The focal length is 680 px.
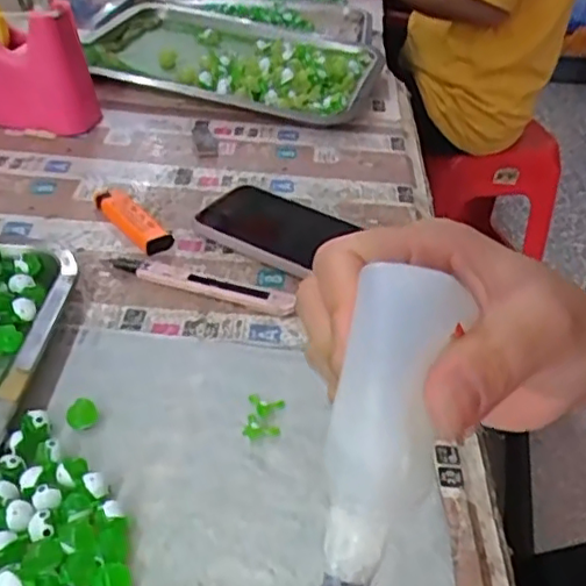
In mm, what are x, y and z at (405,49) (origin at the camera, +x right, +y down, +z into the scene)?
(218, -474, 1330)

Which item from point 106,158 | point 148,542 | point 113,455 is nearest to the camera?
point 148,542

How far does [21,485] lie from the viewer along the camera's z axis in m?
0.33

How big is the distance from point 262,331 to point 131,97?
37.5 cm

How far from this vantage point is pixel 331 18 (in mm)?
1002

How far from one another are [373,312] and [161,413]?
24.0cm

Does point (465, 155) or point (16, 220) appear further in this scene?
point (465, 155)

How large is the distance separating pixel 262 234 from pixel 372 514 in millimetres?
367

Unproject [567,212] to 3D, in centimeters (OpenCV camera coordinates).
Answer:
(95.3, -28.0, 235.0)

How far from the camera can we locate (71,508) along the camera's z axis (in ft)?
1.03

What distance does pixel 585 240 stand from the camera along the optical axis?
222.8 cm

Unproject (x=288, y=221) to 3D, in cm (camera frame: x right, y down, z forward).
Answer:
(-0.3, -5.6, 53.5)

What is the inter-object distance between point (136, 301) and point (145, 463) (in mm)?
135

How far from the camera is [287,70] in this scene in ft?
2.39

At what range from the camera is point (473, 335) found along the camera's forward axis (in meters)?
0.18

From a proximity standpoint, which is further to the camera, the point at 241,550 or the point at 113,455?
the point at 113,455

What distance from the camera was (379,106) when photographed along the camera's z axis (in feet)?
2.44

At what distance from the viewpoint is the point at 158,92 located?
71.1 centimetres

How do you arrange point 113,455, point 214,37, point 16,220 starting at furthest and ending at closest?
point 214,37 → point 16,220 → point 113,455

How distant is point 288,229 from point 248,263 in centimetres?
4.7

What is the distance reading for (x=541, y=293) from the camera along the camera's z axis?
0.19 m

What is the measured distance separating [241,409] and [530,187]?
4.052 feet

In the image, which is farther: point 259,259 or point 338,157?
point 338,157
